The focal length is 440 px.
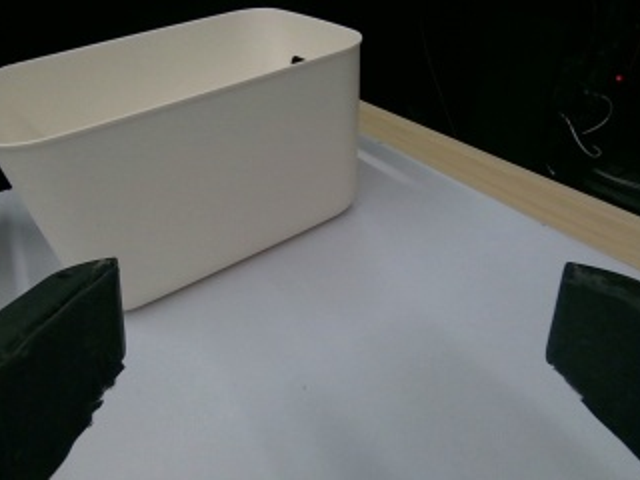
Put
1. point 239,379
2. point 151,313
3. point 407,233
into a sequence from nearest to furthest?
point 239,379 → point 151,313 → point 407,233

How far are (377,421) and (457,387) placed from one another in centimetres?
5.2

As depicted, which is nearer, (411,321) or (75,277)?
(75,277)

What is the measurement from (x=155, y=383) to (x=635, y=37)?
166.8 cm

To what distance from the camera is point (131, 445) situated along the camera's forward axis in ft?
0.791

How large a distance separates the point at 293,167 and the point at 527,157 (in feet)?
4.096

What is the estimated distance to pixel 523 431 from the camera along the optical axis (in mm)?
238

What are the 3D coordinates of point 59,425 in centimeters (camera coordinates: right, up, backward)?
(-4.0, -2.9, -6.4)

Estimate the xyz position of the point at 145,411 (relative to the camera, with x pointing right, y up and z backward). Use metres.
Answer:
(-0.106, -0.104, -0.256)

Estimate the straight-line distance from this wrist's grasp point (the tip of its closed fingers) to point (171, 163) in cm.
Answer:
18.5

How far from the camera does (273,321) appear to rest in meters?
0.306

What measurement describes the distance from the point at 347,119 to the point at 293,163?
5.3 centimetres

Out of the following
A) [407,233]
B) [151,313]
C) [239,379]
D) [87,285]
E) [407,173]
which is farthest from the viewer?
[407,173]

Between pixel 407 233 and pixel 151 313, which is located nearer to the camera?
pixel 151 313

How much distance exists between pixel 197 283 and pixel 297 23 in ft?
0.824

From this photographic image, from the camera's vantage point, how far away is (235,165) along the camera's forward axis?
0.291 metres

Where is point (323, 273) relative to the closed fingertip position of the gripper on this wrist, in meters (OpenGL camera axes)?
(0.001, -0.019, -0.227)

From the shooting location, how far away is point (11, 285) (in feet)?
1.154

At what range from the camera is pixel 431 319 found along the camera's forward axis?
0.980 feet

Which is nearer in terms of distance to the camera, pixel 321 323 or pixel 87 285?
pixel 87 285

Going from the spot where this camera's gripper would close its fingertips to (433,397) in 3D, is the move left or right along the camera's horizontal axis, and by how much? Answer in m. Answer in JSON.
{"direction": "right", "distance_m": 0.064}

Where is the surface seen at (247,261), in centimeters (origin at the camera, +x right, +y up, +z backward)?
(-6.1, -1.7, -35.7)

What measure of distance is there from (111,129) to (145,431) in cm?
17.4

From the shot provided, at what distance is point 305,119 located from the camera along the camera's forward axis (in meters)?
0.305

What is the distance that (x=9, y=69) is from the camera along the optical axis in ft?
1.061

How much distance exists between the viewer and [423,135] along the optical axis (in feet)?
1.777

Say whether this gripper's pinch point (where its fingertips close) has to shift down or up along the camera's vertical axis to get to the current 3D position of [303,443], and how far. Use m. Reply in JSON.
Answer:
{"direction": "down", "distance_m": 0.105}
